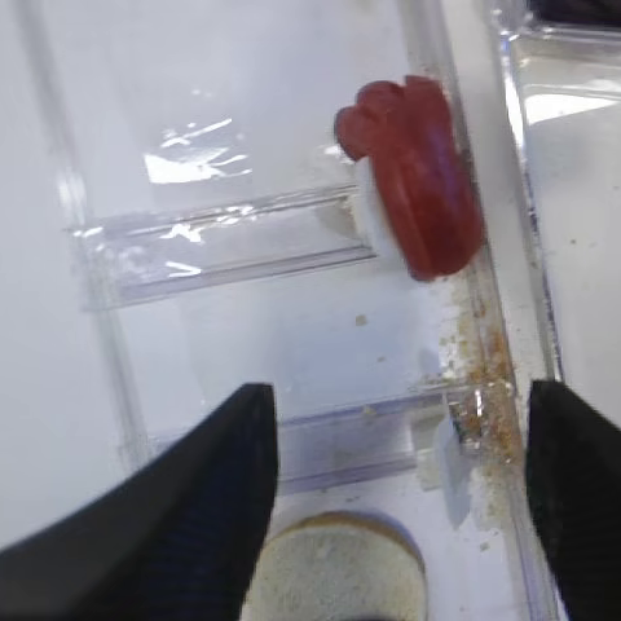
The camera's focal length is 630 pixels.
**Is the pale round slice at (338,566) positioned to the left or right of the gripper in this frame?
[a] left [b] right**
a

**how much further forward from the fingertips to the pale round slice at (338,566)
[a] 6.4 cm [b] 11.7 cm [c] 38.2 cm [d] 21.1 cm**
b

